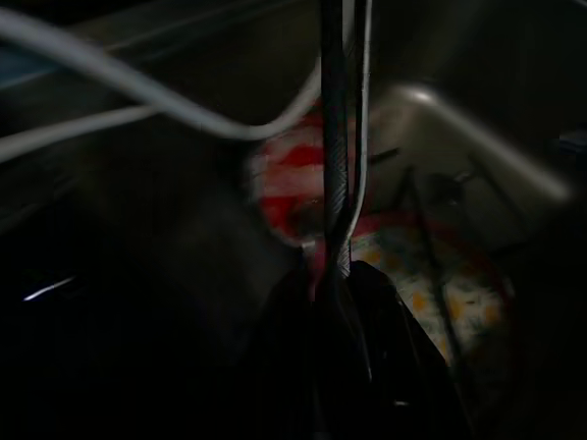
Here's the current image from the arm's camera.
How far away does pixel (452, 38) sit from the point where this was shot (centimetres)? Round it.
approximately 49 cm

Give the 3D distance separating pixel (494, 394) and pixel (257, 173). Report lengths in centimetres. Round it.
approximately 28 cm

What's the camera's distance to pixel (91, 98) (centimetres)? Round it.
approximately 21 cm

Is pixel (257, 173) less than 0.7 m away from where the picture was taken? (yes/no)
yes

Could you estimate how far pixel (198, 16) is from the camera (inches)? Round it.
approximately 10 in

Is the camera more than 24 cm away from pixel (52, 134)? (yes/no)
no

